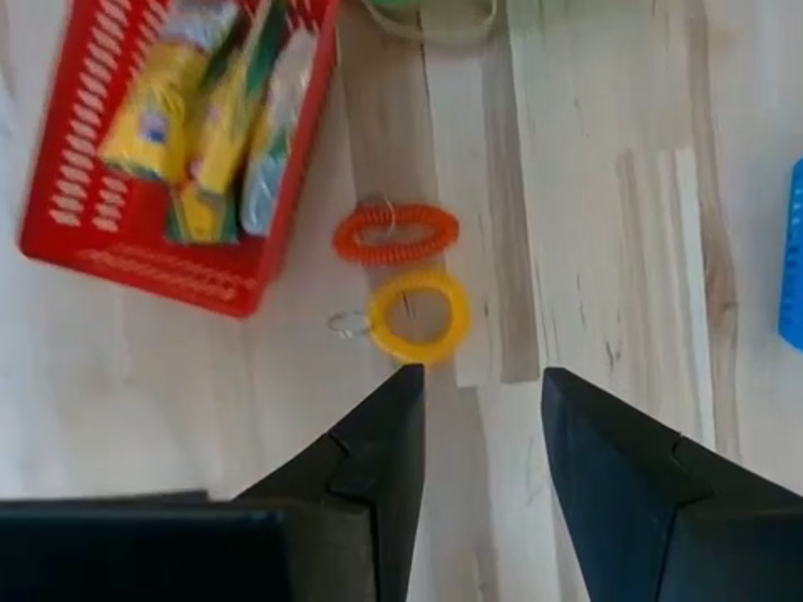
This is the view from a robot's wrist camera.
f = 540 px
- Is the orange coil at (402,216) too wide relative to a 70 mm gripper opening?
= no
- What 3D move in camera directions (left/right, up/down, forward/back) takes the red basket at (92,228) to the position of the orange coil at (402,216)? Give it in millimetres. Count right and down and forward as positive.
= 156, -6, 5
